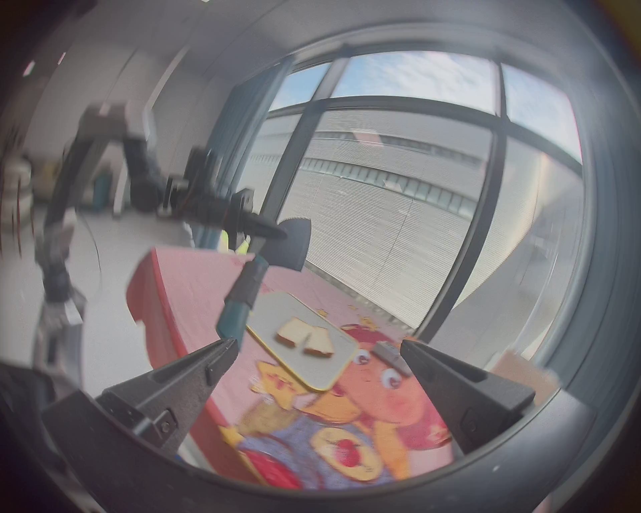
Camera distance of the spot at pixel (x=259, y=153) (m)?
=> 1.850 metres
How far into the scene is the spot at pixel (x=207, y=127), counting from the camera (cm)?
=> 222.6 centimetres
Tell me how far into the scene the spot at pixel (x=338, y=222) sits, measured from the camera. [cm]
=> 125.1 centimetres
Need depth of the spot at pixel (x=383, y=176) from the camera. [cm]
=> 106.0 centimetres
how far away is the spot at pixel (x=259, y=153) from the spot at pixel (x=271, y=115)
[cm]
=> 50.1 centimetres
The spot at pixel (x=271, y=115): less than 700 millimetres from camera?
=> Nope
